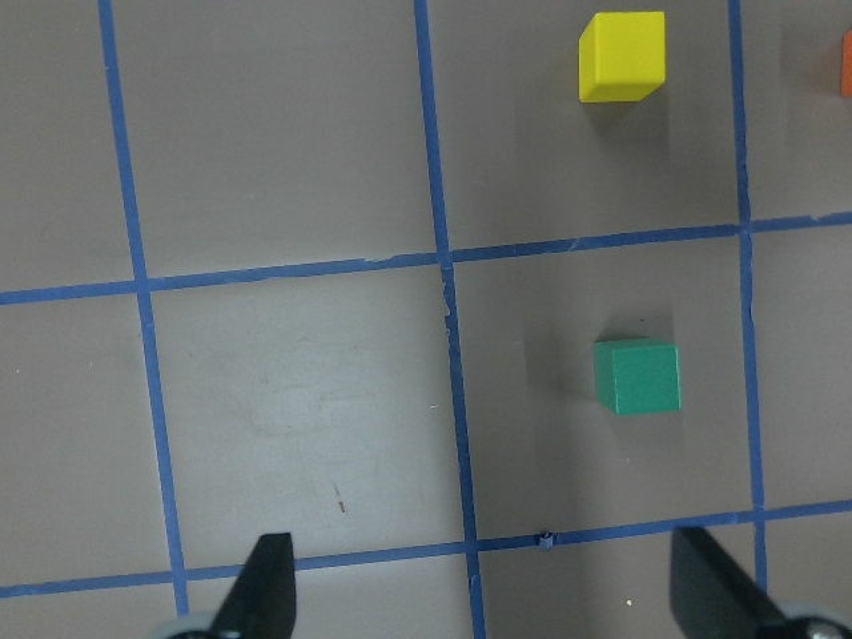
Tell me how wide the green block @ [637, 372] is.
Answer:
From the image, the width of the green block @ [637, 372] is estimated at 6.0 cm.
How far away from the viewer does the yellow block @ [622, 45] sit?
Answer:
In camera coordinates, the yellow block @ [622, 45] has a depth of 42.8 cm.
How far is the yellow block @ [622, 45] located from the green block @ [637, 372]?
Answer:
Measured point to point, the yellow block @ [622, 45] and the green block @ [637, 372] are 22.9 cm apart.
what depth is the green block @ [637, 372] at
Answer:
From the lens, the green block @ [637, 372] is about 44.8 cm away.
